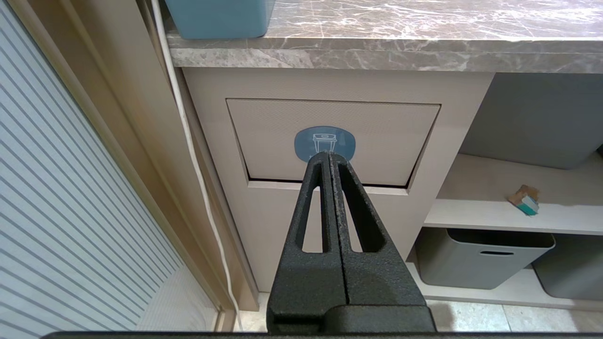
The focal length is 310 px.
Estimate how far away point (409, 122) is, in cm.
44.5
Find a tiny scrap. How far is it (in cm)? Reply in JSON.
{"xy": [524, 199], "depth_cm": 64.9}
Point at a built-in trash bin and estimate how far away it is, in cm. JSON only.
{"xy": [469, 258], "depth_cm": 78.9}
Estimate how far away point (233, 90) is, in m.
0.42
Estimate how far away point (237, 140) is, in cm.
50.1
